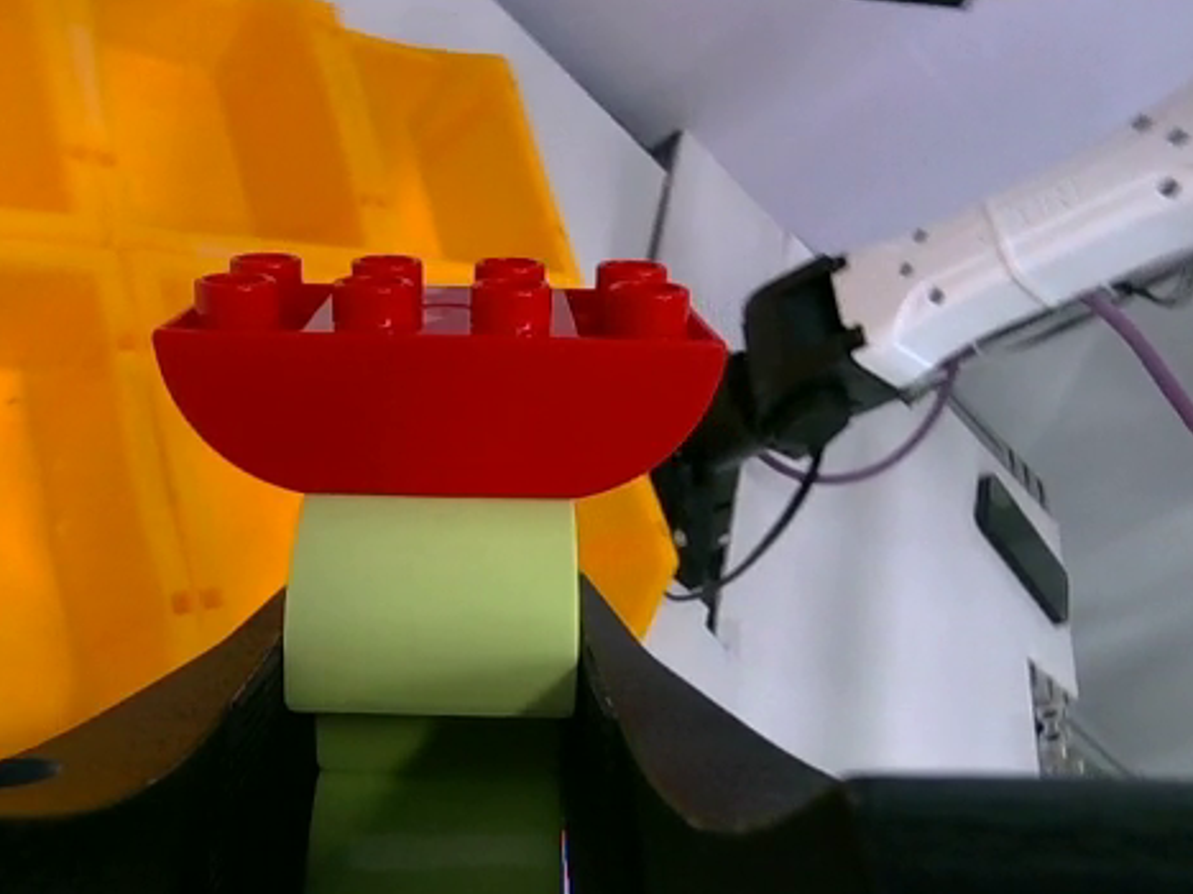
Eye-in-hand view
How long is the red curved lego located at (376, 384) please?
6.1 centimeters.

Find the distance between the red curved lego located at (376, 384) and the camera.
10.9 centimeters.

